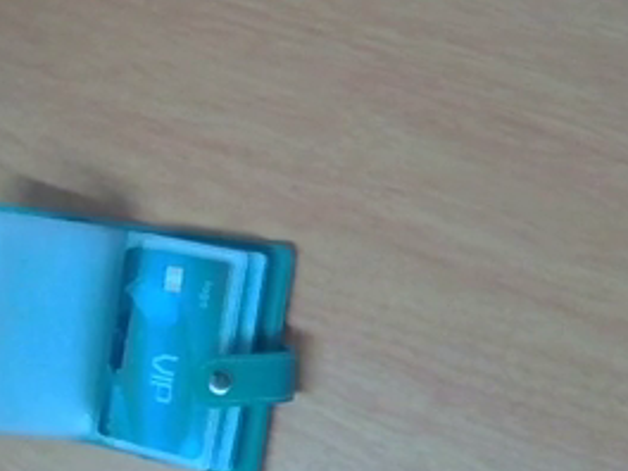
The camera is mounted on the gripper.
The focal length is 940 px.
In the actual world, the surface at (374, 127) is how far from the surface at (236, 198) in mm? 68
Is the surface at (374, 127) at less than 800 mm from the camera? Yes.
Give the depth of the surface at (148, 460) relative to the camera. Answer in mm. 416
please estimate depth for the surface at (91, 379)
Answer in mm. 411
